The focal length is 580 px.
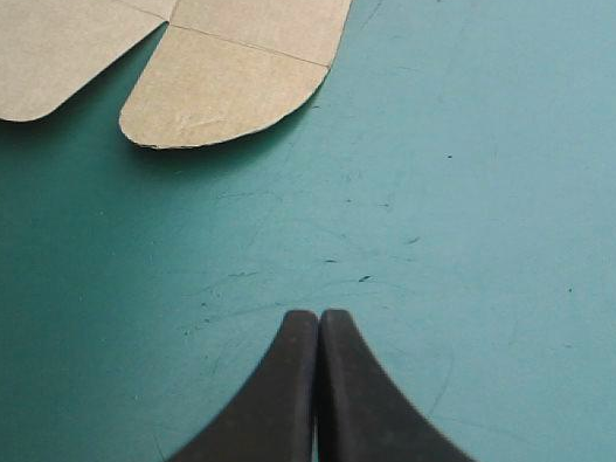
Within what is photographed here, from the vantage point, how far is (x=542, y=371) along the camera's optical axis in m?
0.28

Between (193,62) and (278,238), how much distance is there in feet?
0.37

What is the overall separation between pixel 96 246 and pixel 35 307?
39 millimetres

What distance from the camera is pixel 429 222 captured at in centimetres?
29.7

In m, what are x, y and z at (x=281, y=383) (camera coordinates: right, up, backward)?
(-0.004, -0.023, -0.090)

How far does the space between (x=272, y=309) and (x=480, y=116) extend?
15.5cm

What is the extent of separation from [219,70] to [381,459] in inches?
10.92

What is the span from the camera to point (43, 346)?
275 millimetres

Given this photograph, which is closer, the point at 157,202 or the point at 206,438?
the point at 206,438

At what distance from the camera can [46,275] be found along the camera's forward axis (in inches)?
11.20

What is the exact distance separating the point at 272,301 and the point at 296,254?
0.085 feet

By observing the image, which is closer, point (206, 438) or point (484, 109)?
point (206, 438)

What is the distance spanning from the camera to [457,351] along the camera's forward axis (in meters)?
0.28

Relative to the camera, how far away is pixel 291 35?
1.081ft

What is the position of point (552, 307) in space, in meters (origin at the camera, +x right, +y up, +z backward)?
(0.119, -0.037, -0.286)

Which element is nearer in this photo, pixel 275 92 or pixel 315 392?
pixel 315 392

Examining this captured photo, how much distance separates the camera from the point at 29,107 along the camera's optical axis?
0.30 meters

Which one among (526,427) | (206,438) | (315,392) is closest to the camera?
(206,438)

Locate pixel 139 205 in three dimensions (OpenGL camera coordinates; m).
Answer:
(-0.086, 0.013, -0.296)

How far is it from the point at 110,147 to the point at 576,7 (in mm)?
282

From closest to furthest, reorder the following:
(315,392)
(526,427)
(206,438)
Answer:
(206,438) < (315,392) < (526,427)

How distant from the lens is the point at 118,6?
329 millimetres

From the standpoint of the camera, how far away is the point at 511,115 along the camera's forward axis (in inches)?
12.48
